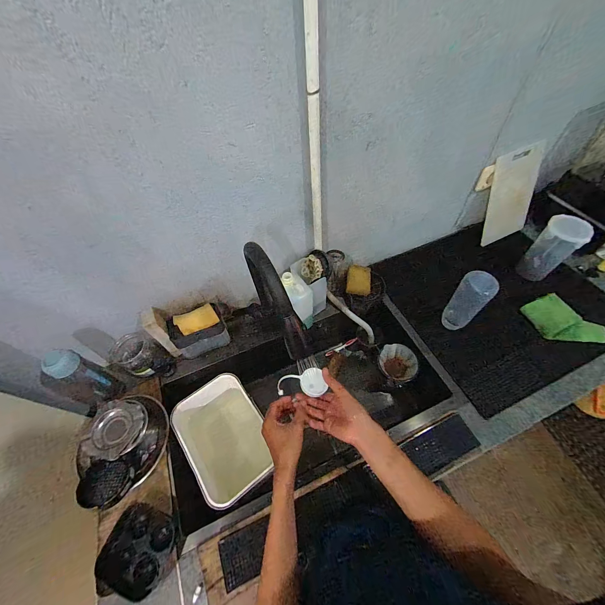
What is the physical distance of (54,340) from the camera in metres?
0.674

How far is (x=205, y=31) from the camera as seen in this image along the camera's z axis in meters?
0.374

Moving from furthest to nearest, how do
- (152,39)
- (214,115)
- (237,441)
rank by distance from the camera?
(237,441) > (214,115) > (152,39)

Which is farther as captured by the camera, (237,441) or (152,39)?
(237,441)

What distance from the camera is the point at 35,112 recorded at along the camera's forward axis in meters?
0.369

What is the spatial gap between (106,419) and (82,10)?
0.707 meters

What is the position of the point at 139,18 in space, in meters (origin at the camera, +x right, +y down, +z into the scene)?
(-0.202, -0.352, 0.341)

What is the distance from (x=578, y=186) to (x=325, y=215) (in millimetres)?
929

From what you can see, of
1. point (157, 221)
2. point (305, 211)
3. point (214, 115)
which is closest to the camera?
point (214, 115)

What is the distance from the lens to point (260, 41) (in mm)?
405

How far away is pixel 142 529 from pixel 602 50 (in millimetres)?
1726

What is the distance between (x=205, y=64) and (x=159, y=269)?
1.350ft

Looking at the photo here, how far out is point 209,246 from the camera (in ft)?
2.105

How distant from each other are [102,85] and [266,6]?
0.815 feet

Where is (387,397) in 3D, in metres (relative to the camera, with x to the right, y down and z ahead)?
(0.292, 0.323, 0.941)

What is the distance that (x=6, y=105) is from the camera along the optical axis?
35.5 centimetres

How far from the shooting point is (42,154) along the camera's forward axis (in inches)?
16.01

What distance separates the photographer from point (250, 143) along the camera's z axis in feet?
1.682

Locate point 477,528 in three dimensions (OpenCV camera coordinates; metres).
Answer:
(0.280, 0.363, 0.441)

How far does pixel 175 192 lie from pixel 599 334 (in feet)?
3.748

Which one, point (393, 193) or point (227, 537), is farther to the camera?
point (393, 193)

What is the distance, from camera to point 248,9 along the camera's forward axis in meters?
0.374

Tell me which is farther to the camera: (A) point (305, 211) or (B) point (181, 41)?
(A) point (305, 211)
